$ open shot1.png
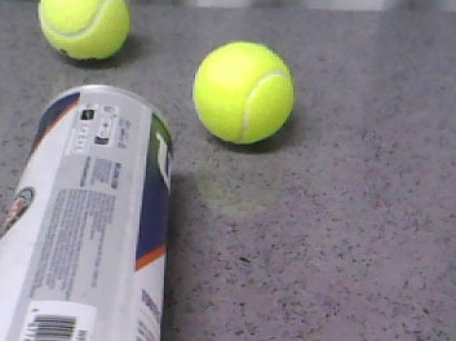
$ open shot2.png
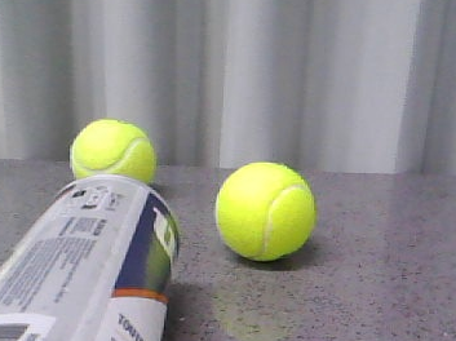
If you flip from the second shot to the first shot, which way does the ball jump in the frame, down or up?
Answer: up
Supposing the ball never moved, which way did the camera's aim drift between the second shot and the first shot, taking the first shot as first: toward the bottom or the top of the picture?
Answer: the top
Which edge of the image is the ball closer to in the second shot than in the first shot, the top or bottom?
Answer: bottom
